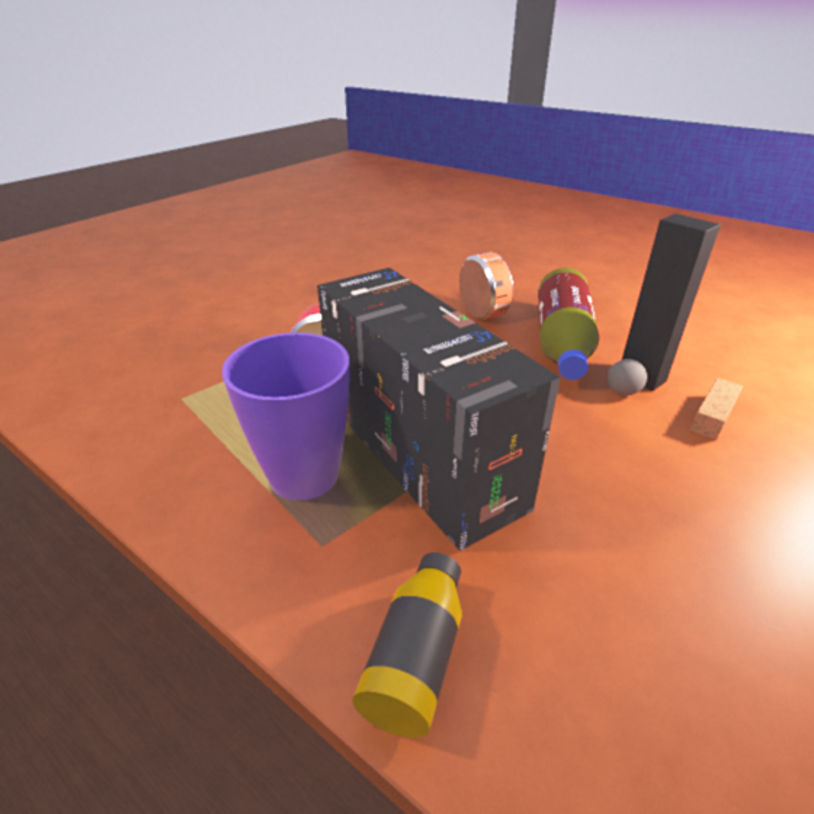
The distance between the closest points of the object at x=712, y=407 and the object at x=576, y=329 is 11.2 cm.
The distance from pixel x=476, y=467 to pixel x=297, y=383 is 19.2 cm.
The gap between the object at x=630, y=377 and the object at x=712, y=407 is 5.8 cm.
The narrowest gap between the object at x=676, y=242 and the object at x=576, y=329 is 2.8 cm.
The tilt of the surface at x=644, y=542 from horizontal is 0 degrees.
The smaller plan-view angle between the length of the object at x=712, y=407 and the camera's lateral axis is 52 degrees.
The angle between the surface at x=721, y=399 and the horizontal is 0 degrees.
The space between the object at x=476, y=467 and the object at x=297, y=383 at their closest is 1.9 cm.
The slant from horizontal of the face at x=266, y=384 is 83 degrees.
